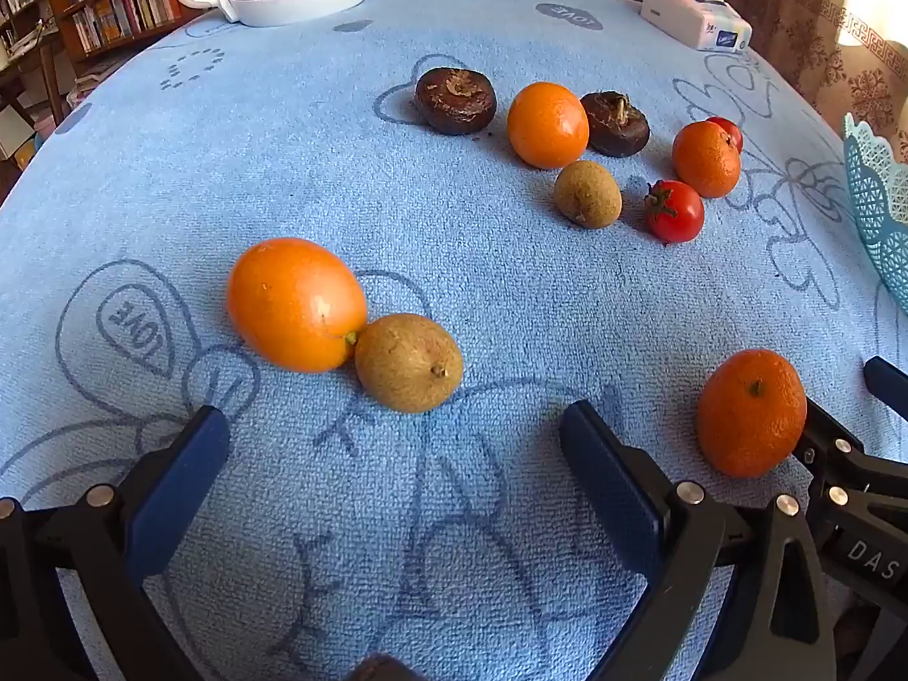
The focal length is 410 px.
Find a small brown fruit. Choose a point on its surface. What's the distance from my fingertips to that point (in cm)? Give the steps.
Where the fingertips would meet: pixel (393, 398), depth ≈ 13.1 cm
Small brown fruit: pixel (409, 362), depth ≈ 9.8 cm
Forward = object depth - fingertip depth = 9.8 - 13.1 = -3.3 cm
Right of the fingertips ≈ 0.4 cm
Down from the fingertips ≈ -1.8 cm
Total distance = √(forward² + right² + down²) = √((-3.3)² + 0.4² + (-1.8)²) = 3.8 cm
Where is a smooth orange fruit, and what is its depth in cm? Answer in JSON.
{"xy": [296, 304], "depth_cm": 9.9}
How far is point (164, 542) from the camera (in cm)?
6.3
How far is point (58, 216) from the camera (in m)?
0.164
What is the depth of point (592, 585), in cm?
7.6
